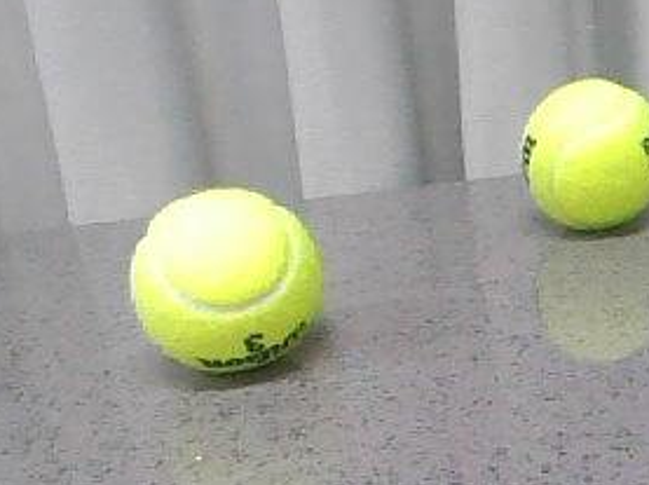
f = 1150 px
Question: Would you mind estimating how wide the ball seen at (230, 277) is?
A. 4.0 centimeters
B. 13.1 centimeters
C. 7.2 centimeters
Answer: C

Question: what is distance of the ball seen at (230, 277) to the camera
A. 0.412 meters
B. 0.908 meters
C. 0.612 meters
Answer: A

